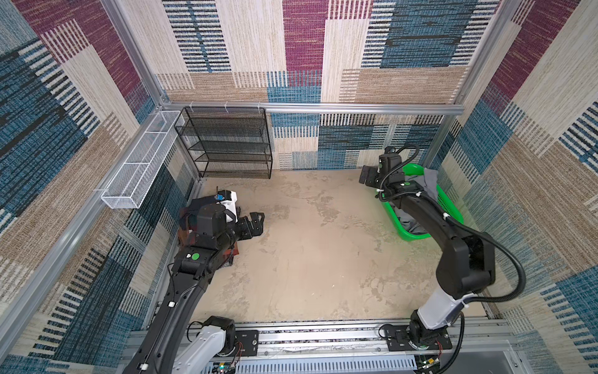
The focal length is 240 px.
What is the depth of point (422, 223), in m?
0.585
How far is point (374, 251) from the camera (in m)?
0.954
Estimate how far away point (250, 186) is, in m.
1.179
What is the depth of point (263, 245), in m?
0.977
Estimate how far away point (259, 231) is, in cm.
65.9
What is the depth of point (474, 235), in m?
0.491
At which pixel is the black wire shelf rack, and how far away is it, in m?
(243, 149), 1.168 m
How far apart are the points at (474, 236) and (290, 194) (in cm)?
77.5
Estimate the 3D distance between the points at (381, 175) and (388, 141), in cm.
50.4
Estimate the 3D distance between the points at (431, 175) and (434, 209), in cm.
56.0
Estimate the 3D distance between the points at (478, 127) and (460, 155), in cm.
14.2
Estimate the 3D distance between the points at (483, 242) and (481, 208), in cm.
51.0
